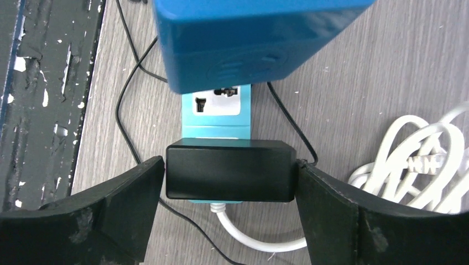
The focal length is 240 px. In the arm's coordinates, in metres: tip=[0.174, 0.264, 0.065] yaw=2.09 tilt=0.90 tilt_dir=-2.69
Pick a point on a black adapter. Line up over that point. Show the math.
Black adapter: pixel (220, 169)
Where the gripper would land: (226, 164)
Gap right in the image ≈ -0.005 m
Gap up in the image ≈ -0.001 m
Image right, in the arm's axes = (cos(yaw), sin(yaw)) = (cos(2.09), sin(2.09)) = (-0.496, 0.868)
Image up, in the arm's axes = (-sin(yaw), cos(yaw)) = (-0.868, -0.496)
Move = gap right * image right + gap up * image up = -0.005 * (-0.496, 0.868) + (-0.001) * (-0.868, -0.496) = (0.003, -0.004) m
Goal = tip + move = (0.174, 0.264) + (0.003, -0.004) = (0.177, 0.260) m
Length of the move = sqrt(0.003^2 + (-0.004)^2) = 0.005 m
Lined up before moving (within 0.02 m)? 0.005 < 0.02, so yes
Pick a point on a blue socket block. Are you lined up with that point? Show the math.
Blue socket block: pixel (240, 41)
Where the gripper would land: (226, 164)
Gap right in the image ≈ -0.002 m
Gap up in the image ≈ 0.040 m
Image right, in the arm's axes = (cos(yaw), sin(yaw)) = (cos(2.09), sin(2.09)) = (-0.496, 0.868)
Image up, in the arm's axes = (-sin(yaw), cos(yaw)) = (-0.868, -0.496)
Move = gap right * image right + gap up * image up = -0.002 * (-0.496, 0.868) + 0.040 * (-0.868, -0.496) = (-0.034, -0.022) m
Goal = tip + move = (0.174, 0.264) + (-0.034, -0.022) = (0.140, 0.242) m
Length of the move = sqrt((-0.034)^2 + (-0.022)^2) = 0.040 m
Lined up (within 0.02 m)? 0.040 >= 0.02, so no
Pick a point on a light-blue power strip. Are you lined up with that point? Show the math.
Light-blue power strip: pixel (202, 126)
Where the gripper would land: (226, 164)
Gap right in the image ≈ -0.014 m
Gap up in the image ≈ 0.023 m
Image right, in the arm's axes = (cos(yaw), sin(yaw)) = (cos(2.09), sin(2.09)) = (-0.496, 0.868)
Image up, in the arm's axes = (-sin(yaw), cos(yaw)) = (-0.868, -0.496)
Move = gap right * image right + gap up * image up = -0.014 * (-0.496, 0.868) + 0.023 * (-0.868, -0.496) = (-0.013, -0.024) m
Goal = tip + move = (0.174, 0.264) + (-0.013, -0.024) = (0.161, 0.240) m
Length of the move = sqrt((-0.013)^2 + (-0.024)^2) = 0.027 m
Lined up (within 0.02 m)? 0.027 >= 0.02, so no
